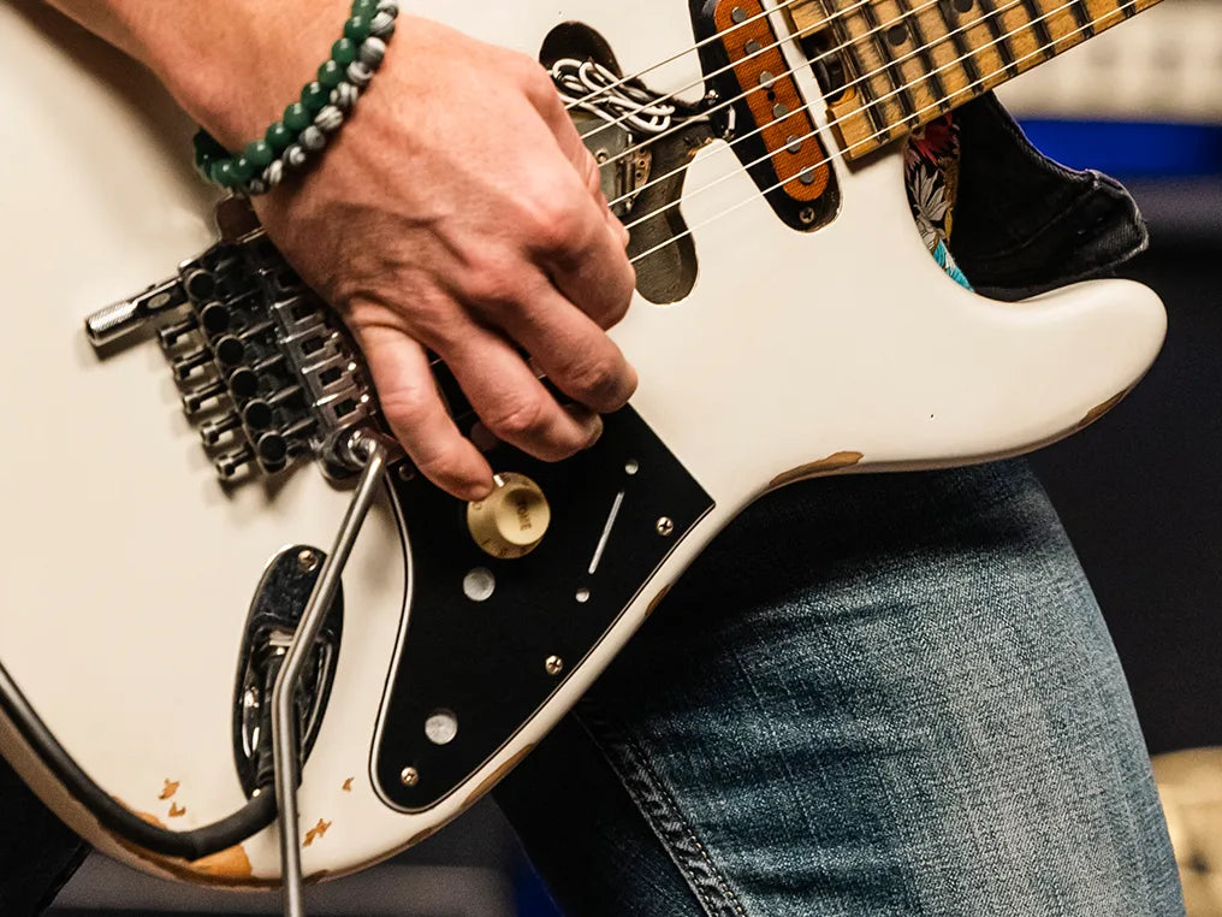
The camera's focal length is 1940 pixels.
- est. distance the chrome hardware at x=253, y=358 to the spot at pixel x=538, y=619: 12cm.
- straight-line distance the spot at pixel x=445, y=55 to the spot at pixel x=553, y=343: 8cm.
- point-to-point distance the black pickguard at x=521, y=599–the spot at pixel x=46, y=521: 14cm.
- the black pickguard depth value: 59cm.
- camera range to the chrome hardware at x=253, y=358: 55cm.
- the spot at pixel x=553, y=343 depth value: 54cm.
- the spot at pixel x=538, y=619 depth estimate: 59cm.
